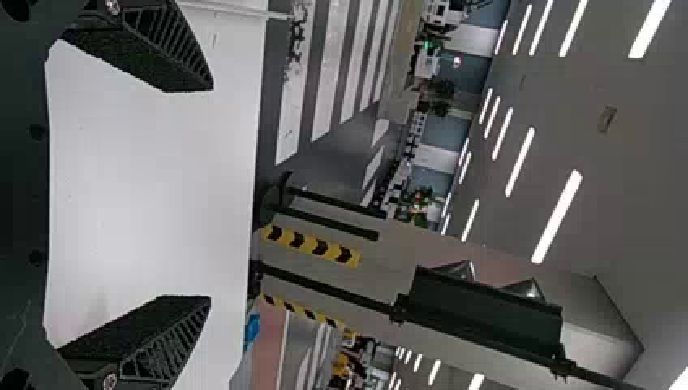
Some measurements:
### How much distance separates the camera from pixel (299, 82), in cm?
around 265.7cm

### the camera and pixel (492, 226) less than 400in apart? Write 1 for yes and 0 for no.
1

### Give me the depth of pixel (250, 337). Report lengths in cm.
around 293.2cm

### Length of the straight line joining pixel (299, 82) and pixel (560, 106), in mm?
around 4074mm

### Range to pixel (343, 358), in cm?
around 1023.0cm

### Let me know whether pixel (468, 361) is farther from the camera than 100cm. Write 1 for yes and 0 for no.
1

